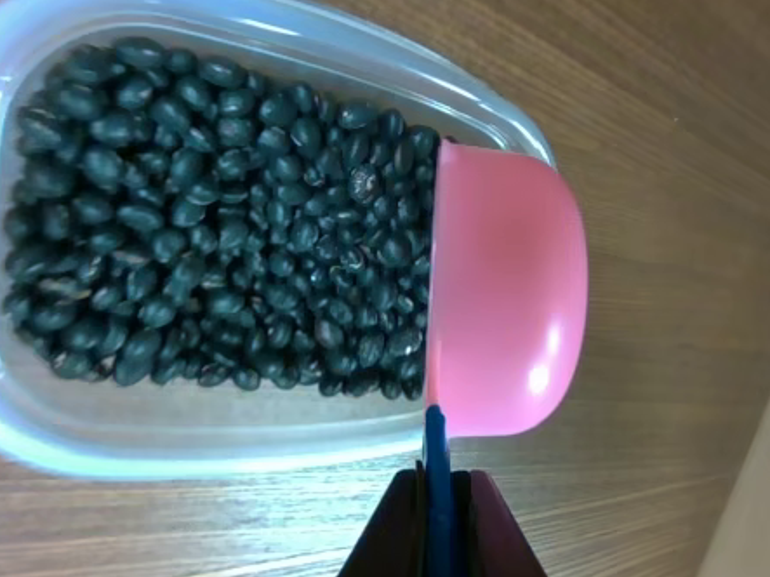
Q: Suppose you drive the end effector forward by 2 inches. Would you still come up short of the bowl at [86, 430]?
A: No
Q: Checking alignment with the bowl at [86, 430]: does the arm go left or right?
A: Left
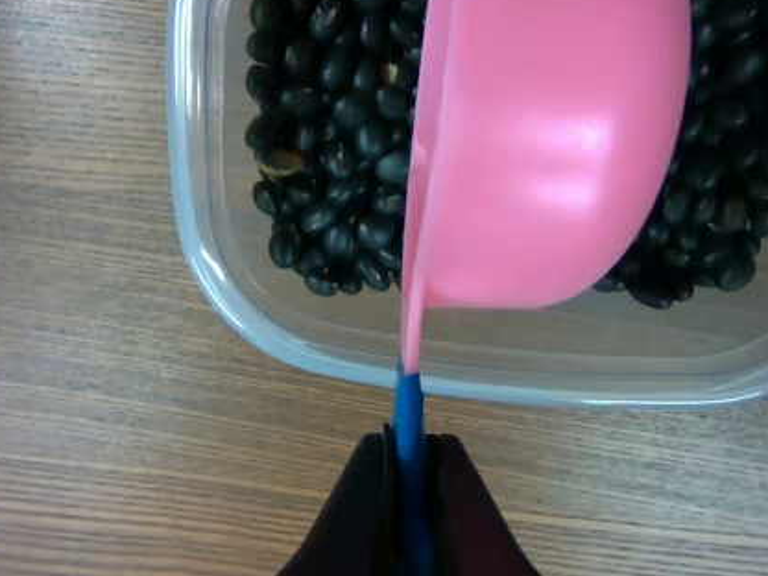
Q: Suppose you drive the end effector forward by 2 inches. Would you still come up short of the bowl at [597, 349]?
A: Yes
Q: Checking alignment with the bowl at [597, 349]: does the arm go left or right?
A: Right
